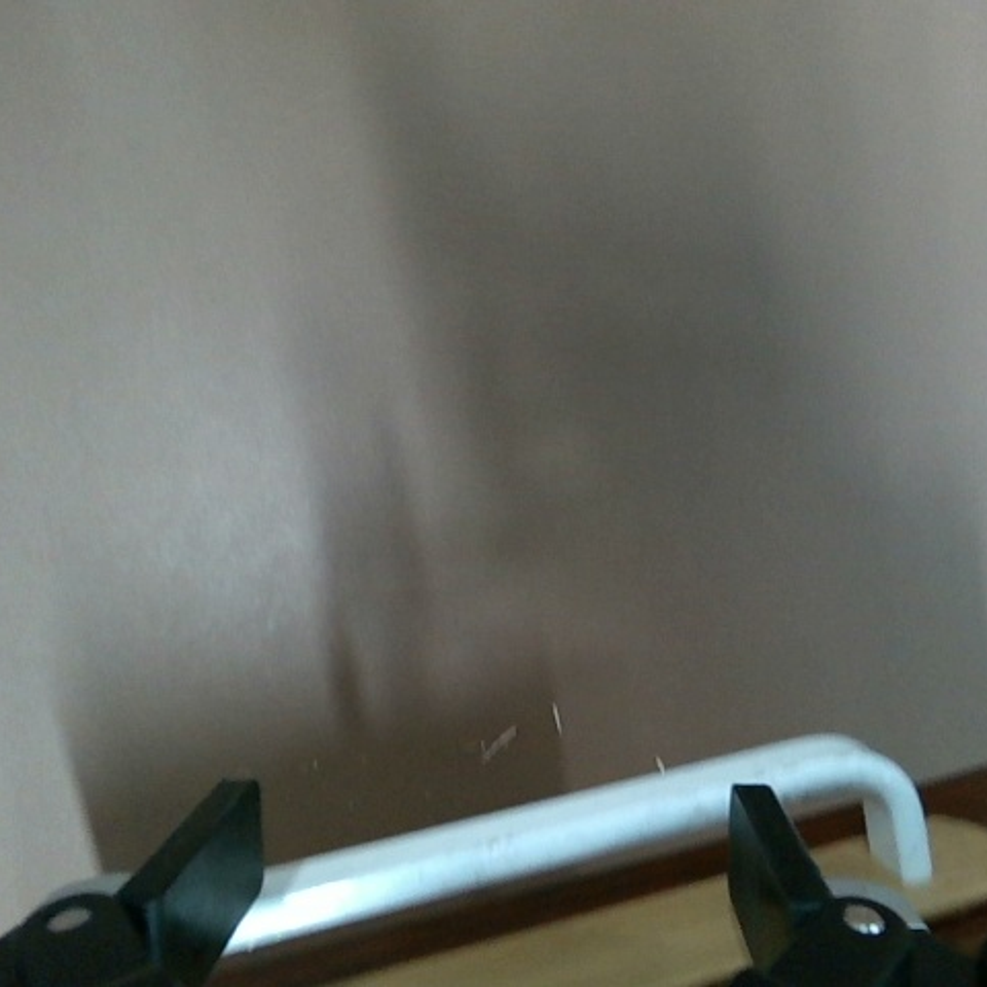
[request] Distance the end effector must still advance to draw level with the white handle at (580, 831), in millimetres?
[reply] Around 7mm to go.
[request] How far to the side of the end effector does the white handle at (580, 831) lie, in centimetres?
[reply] Approximately 1.8cm right.
